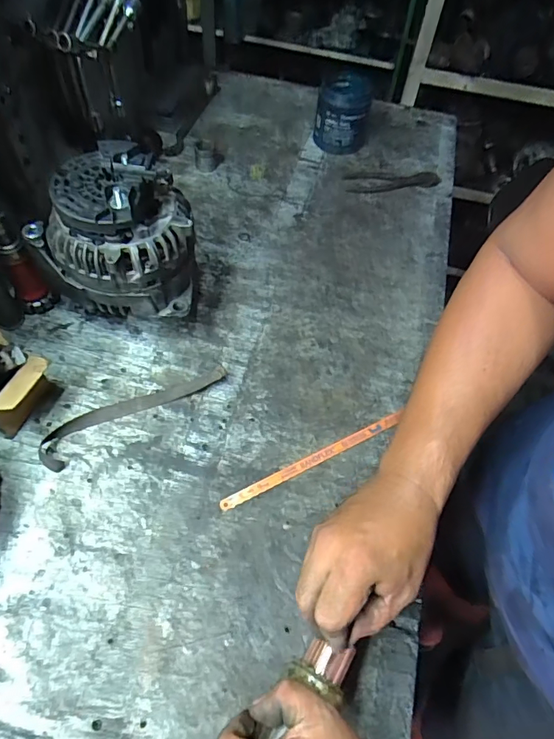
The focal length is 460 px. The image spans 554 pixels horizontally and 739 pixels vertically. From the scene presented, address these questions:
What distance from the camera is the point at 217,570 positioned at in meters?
0.455

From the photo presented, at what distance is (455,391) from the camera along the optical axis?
1.283 ft

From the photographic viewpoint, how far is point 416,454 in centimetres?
38.1

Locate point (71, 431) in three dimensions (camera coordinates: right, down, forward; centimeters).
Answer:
(-23.2, 7.0, 52.2)

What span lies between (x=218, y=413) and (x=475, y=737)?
0.524 m

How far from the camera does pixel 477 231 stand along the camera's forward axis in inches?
67.48

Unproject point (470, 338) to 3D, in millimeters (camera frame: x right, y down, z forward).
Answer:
(166, -26, 396)

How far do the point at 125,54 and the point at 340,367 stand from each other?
0.494 meters

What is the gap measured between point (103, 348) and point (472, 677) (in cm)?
63.0

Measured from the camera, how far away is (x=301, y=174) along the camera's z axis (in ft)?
2.678

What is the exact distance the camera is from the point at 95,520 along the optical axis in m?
0.473

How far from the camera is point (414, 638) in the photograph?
1.429 feet

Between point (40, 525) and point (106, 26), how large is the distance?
559 millimetres

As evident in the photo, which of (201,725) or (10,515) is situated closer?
(201,725)

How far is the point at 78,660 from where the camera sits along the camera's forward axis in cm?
40.9

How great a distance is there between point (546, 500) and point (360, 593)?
181mm

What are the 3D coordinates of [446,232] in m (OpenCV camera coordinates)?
(0.274, -0.222, 0.749)

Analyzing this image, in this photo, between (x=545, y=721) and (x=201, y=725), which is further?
(x=545, y=721)

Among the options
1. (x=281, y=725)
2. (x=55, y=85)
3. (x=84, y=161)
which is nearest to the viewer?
(x=281, y=725)

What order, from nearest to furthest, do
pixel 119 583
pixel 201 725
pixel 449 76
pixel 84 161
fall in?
pixel 201 725 → pixel 119 583 → pixel 84 161 → pixel 449 76

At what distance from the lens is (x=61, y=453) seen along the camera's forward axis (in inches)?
20.00

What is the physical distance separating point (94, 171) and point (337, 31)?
1376mm

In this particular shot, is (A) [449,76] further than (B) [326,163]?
Yes
